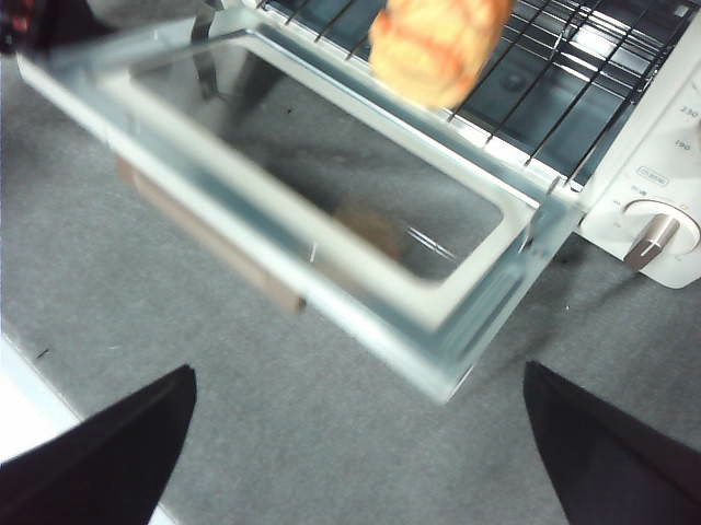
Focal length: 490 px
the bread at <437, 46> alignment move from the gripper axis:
right by 0.04 m, up by 0.08 m
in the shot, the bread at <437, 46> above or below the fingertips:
above
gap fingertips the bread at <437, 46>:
0.19 m
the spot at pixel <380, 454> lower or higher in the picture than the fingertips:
lower
